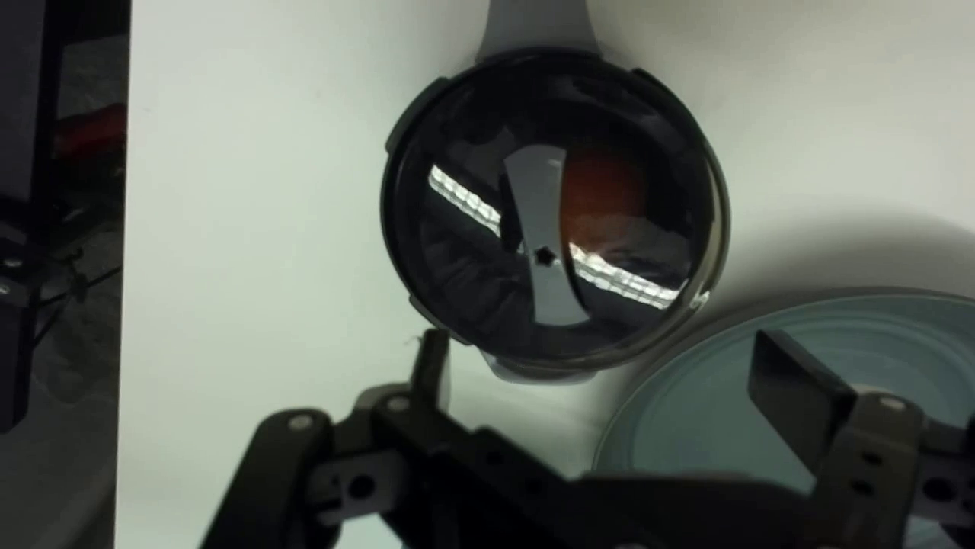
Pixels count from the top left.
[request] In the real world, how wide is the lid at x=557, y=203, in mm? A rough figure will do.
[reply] 116 mm
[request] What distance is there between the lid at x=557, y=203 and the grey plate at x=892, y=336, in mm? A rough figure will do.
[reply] 218 mm
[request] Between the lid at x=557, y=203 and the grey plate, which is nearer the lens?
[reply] the lid
